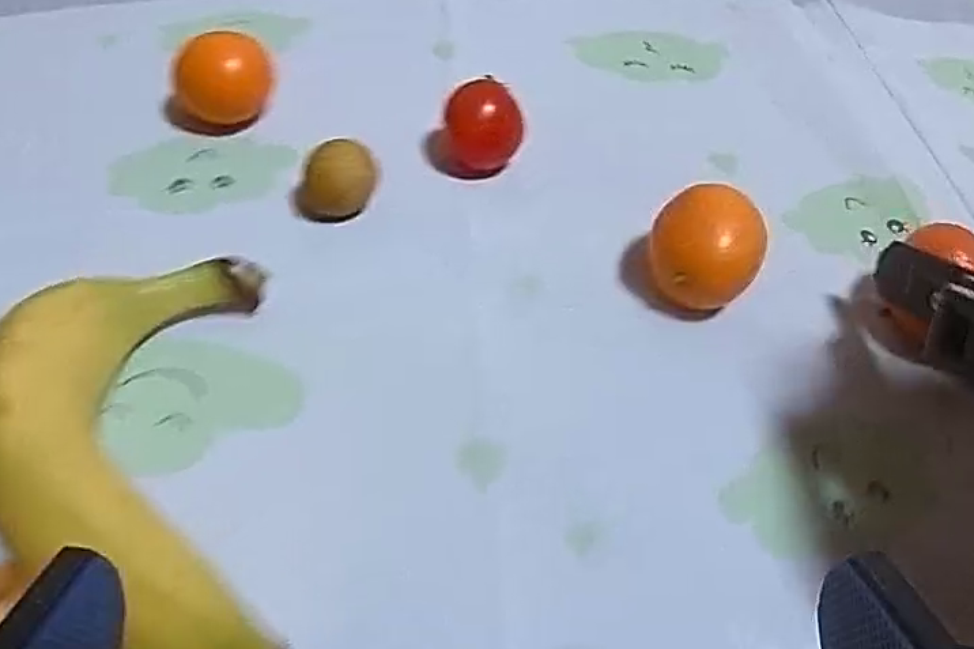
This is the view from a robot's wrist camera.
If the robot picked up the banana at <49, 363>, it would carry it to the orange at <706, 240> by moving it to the right in the frame.
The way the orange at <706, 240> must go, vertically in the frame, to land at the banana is down.
